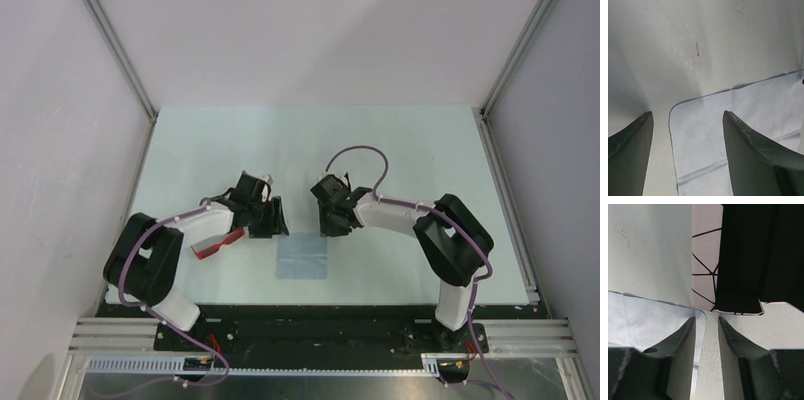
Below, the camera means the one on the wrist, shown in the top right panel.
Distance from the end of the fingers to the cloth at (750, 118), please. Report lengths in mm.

Approx. 73 mm

